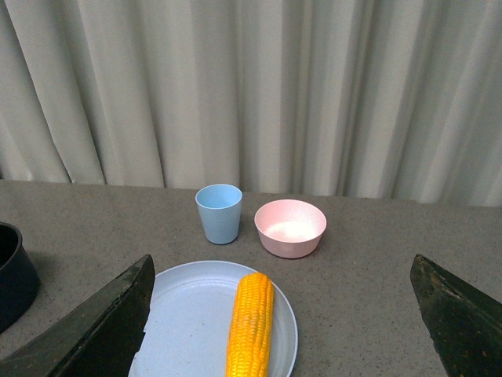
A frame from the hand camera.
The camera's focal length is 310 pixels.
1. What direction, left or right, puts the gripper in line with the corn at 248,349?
Left
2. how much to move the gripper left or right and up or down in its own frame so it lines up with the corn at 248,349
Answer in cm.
1.2 cm to the left, 23.1 cm down
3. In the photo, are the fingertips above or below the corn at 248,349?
Above
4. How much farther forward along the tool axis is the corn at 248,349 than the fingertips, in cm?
Approx. 12.0 cm
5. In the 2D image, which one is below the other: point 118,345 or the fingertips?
Point 118,345
